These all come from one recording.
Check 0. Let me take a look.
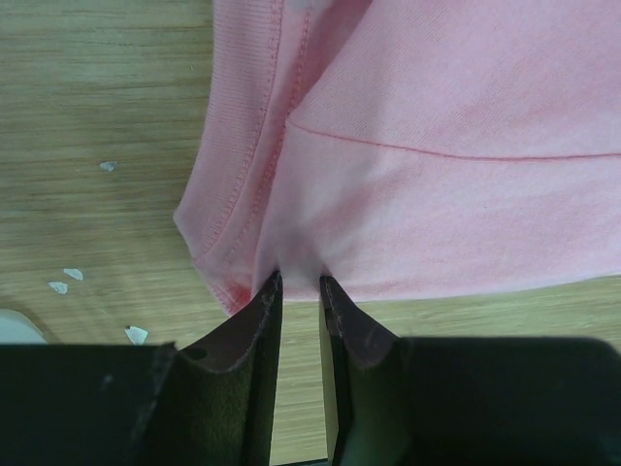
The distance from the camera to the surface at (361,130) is 4.4 inches.
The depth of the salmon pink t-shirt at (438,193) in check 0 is 5.2 inches.
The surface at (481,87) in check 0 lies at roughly 4.1 inches from the camera.
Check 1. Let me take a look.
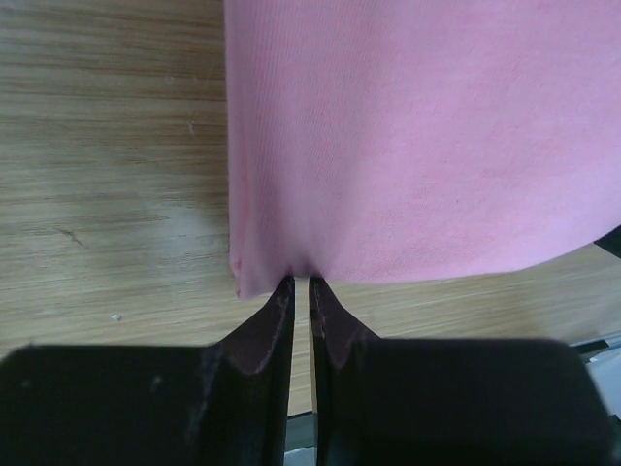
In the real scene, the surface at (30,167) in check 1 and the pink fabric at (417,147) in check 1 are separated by 3.8 inches, point to point.
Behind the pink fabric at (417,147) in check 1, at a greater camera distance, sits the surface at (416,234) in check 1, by 1.2 inches.
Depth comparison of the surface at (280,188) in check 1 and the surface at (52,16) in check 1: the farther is the surface at (280,188) in check 1.
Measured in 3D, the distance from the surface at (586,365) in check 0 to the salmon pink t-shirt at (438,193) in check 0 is 4.1 inches.
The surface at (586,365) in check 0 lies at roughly 1.3 inches from the camera.
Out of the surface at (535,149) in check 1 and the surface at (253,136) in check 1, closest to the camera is the surface at (253,136) in check 1.
